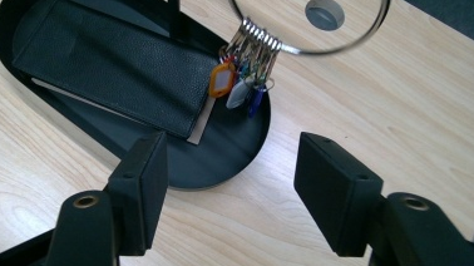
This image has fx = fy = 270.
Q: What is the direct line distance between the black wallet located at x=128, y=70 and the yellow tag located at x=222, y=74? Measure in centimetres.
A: Approximately 9.2 centimeters.
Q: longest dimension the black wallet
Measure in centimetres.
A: Approximately 18.2 centimeters.
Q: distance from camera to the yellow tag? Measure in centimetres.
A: Approximately 25.2 centimeters.
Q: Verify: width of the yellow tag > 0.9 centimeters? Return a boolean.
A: True
